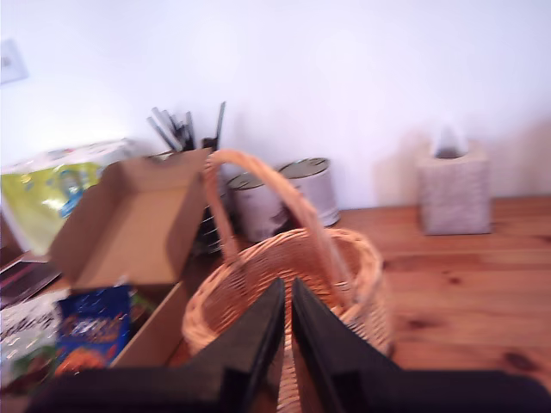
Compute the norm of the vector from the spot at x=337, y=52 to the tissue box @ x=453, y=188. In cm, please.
30.3
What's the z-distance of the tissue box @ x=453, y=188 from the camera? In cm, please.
59.7
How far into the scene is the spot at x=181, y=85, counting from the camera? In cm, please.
78.3
